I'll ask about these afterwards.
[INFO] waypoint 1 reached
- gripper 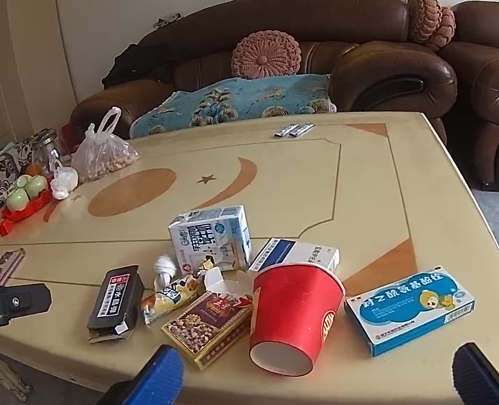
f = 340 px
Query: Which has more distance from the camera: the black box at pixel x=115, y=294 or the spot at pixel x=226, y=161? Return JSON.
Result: {"answer": "spot at pixel x=226, y=161"}
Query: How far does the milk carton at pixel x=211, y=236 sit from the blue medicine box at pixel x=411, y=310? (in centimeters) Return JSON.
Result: {"answer_cm": 22.4}
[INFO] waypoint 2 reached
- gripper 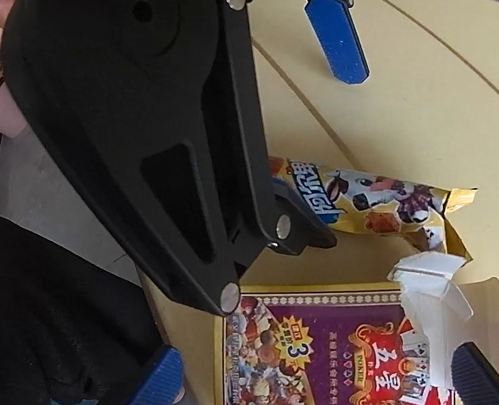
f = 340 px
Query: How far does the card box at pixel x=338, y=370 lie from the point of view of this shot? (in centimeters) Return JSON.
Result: {"answer_cm": 10.0}
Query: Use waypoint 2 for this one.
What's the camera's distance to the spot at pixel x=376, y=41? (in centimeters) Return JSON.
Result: {"answer_cm": 18.7}
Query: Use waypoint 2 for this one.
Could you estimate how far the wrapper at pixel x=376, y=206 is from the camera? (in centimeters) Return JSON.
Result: {"answer_cm": 11.3}
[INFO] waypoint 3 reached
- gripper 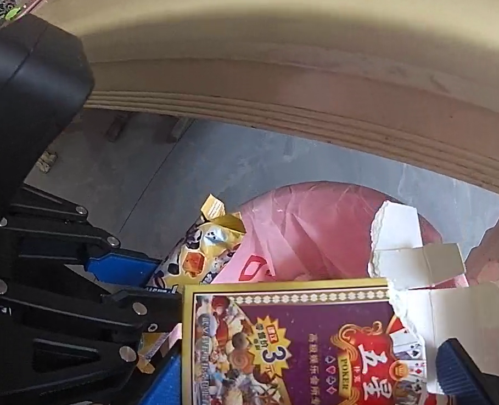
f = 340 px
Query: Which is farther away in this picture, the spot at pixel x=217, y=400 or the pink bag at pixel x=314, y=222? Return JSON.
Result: {"answer": "pink bag at pixel x=314, y=222"}
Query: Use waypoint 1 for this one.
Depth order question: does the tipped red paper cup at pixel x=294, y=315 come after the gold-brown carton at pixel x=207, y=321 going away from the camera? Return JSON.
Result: {"answer": false}
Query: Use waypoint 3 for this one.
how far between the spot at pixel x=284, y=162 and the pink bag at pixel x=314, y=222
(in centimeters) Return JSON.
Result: {"answer_cm": 34.1}
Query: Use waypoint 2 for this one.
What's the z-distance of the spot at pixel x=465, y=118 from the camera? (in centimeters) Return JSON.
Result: {"answer_cm": 14.7}
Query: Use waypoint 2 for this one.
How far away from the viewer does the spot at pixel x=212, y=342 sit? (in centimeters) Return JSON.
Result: {"answer_cm": 14.1}
